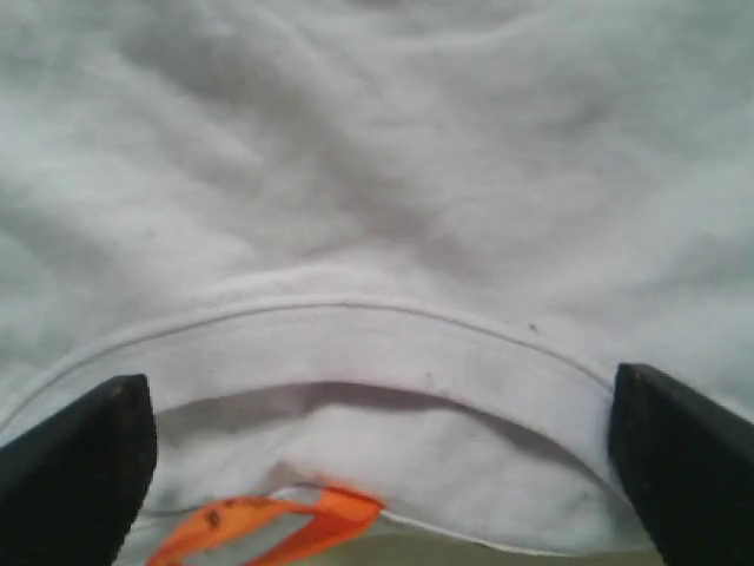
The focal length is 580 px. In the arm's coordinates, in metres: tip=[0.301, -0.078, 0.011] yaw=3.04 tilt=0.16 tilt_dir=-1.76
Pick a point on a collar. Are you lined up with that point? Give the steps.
Collar: at (355, 342)
Spot straight below the gripper: (380, 381)
Offset right in the image ≈ -0.007 m
Offset up in the image ≈ 0.008 m
Image right, in the arm's axes = (cos(yaw), sin(yaw)) = (cos(3.04), sin(3.04)) = (-0.995, 0.101)
Image up, in the arm's axes = (-sin(yaw), cos(yaw)) = (-0.101, -0.995)
Move = offset right · image right + offset up · image up = -0.007 · (-0.995, 0.101) + 0.008 · (-0.101, -0.995) = (0.006, -0.009) m
Target = tip + move = (0.301, -0.078) + (0.006, -0.009) = (0.307, -0.087) m
Distance to move = √(0.006² + (-0.009)²) = 0.011 m
Lined up (within 0.02 m)? 0.011 < 0.02, so yes
